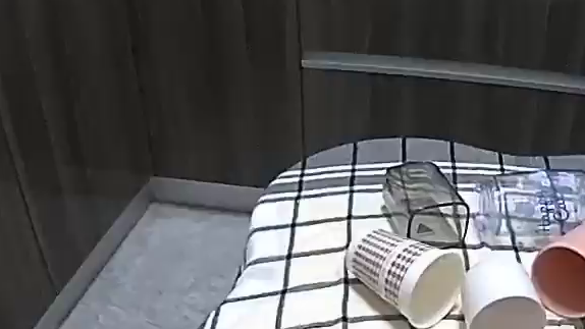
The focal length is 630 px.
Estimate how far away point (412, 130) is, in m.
1.279
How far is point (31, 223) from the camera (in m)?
1.028
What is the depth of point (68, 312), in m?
1.204
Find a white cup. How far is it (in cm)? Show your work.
Location: (502, 309)
Edge pixels: (466, 321), (534, 291)
Size in the image = sqrt((534 - 466)**2 + (321 - 291)**2) = 74 px
True size ~ 6.1 cm
Distance from the camera = focal length * true size / size in the image = 630 * 6.1 / 74 = 51.9 cm
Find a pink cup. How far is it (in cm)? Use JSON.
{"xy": [576, 272], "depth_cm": 55.6}
